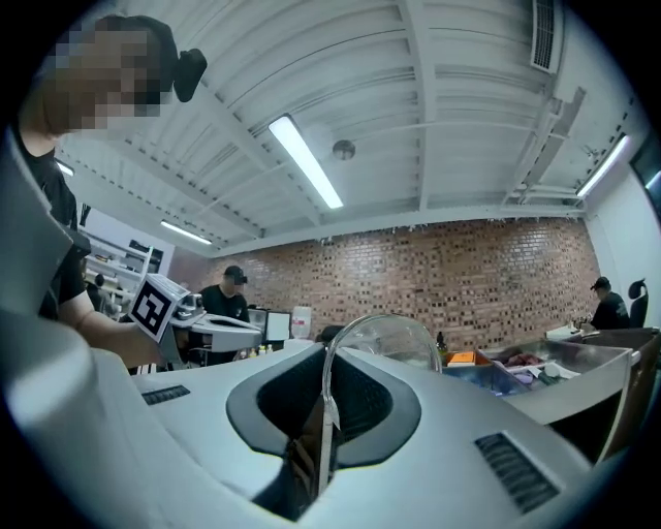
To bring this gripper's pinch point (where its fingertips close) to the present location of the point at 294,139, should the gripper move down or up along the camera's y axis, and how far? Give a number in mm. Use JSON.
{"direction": "up", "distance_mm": 1524}

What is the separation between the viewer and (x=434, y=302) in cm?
245.0

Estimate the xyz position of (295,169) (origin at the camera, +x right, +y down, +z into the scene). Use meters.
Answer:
(-0.534, -1.834, 2.699)

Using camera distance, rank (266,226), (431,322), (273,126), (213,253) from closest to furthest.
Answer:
(273,126) → (431,322) → (266,226) → (213,253)

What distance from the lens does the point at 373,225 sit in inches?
133.38

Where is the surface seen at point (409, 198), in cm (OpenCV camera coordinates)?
(194.5, -150.1, 310.7)

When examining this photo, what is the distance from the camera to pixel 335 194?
7.928ft

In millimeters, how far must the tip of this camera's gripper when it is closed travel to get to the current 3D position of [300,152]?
2175

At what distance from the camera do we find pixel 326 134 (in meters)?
1.99

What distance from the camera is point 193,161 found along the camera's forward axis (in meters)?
2.27

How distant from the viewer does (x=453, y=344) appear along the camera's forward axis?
208.1cm

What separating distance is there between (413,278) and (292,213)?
130.12 inches

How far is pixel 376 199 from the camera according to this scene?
3.30 m

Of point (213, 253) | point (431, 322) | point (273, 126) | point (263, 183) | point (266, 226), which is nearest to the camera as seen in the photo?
point (273, 126)

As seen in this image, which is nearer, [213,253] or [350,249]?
[350,249]

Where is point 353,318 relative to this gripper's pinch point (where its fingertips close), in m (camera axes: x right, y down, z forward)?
(0.609, 1.025, 2.883)

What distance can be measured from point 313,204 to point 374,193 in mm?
1455

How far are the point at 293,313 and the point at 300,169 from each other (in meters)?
2.86

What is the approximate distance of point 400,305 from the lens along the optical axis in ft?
8.85

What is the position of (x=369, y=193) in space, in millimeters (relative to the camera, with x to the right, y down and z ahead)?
(996, -1561, 3149)

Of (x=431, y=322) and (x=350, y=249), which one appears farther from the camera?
(x=350, y=249)

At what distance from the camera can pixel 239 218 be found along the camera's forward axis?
13.879ft

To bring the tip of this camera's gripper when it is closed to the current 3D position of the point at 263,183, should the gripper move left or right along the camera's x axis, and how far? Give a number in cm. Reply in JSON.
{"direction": "left", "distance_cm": 128.1}

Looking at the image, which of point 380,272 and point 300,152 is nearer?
point 300,152

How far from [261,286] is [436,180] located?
16.259 feet

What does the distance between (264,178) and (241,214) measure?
1745mm

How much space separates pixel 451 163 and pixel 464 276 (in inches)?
81.76
